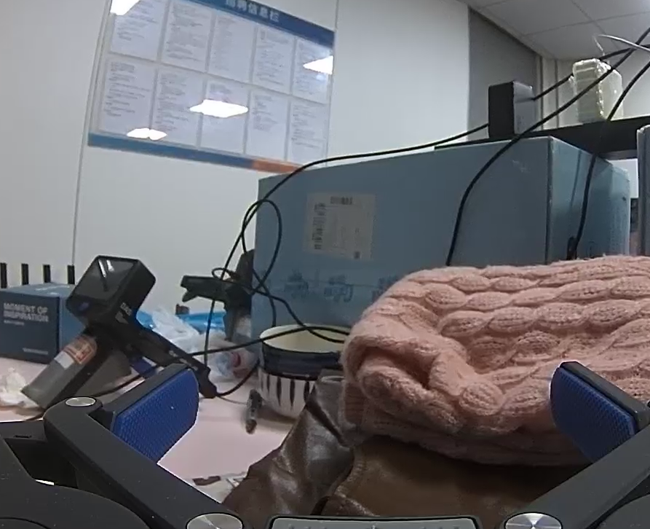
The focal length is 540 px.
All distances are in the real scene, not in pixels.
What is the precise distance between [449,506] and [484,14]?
381.8cm

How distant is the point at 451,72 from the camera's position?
320.2 centimetres

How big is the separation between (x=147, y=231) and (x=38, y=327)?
1469mm

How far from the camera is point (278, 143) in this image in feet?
8.053

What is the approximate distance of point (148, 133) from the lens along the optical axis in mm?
2054

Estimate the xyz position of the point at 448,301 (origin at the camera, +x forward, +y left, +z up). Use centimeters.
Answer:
(32.4, -7.5, -2.3)

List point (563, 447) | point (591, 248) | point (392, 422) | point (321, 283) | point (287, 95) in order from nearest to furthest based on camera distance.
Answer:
point (563, 447), point (392, 422), point (591, 248), point (321, 283), point (287, 95)

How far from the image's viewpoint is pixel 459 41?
3.245m

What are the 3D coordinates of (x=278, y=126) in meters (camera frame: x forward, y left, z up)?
(2.441, 0.219, 0.628)

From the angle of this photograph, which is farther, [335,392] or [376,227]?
[376,227]

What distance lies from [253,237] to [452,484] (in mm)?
569

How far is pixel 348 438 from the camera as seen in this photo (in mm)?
287

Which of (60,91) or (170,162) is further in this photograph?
(170,162)

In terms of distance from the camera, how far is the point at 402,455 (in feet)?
0.861

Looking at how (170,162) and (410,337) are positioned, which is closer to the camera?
(410,337)

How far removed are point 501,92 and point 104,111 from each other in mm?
1768

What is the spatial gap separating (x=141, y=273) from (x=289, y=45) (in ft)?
7.136

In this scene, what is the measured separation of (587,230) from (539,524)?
422 millimetres

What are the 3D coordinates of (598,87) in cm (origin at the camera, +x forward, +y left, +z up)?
(43.7, -25.0, 16.2)

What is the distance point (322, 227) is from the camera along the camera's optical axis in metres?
0.657

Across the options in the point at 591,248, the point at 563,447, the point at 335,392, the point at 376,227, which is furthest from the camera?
the point at 376,227

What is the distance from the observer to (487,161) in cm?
45.8

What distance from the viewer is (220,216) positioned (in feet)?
7.504
